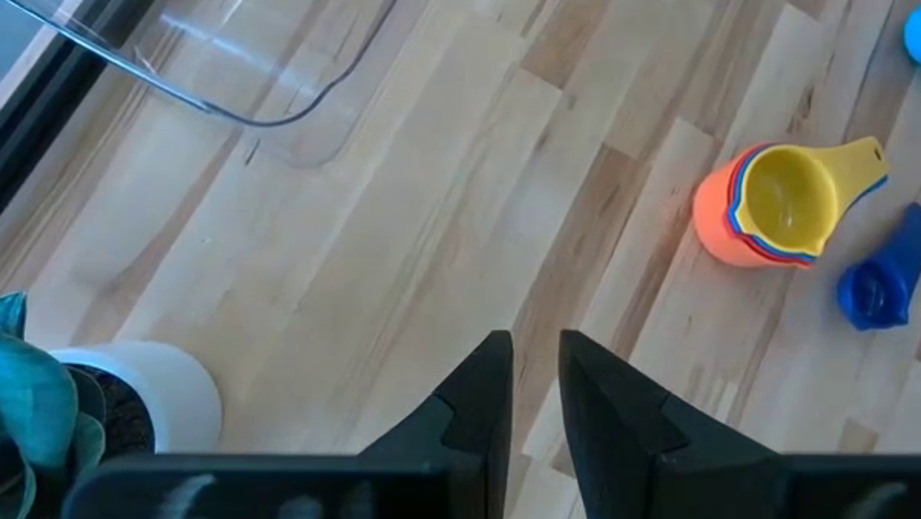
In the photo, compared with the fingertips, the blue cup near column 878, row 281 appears higher.
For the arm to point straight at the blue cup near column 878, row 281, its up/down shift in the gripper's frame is 8.7 centimetres down.
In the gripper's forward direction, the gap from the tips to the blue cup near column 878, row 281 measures 26.7 centimetres.
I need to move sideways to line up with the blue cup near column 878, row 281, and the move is 29.3 centimetres to the right.
